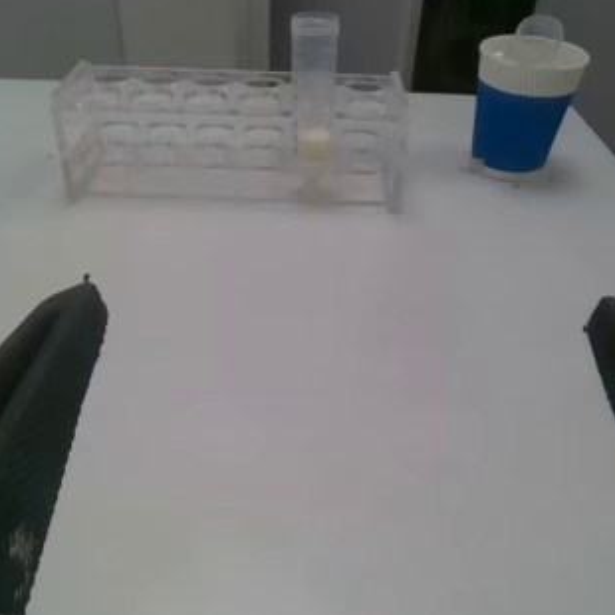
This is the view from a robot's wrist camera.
Could you tell me how long the blue white-rimmed paper cup is in the real world (m)? No need to be exact. Tell me briefly. -> Estimated 0.10 m.
Before I do anything, I need to know how wide the blue white-rimmed paper cup is. I need it in m. No need to be exact. Tell me briefly. -> It's about 0.06 m across.
How much distance separates the camera from the blue white-rimmed paper cup (m)? No need to be exact. Tell me briefly. -> That's 0.44 m.
